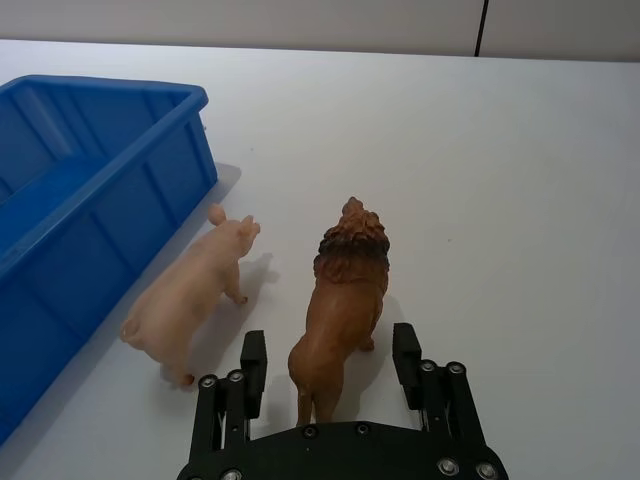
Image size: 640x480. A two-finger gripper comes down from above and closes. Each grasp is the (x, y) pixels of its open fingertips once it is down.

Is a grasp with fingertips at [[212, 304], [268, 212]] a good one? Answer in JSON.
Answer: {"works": false, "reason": "finger_hits_object"}

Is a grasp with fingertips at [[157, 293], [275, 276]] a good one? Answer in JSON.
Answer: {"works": true}

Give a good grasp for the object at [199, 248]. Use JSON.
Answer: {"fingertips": [[205, 227], [287, 284]]}

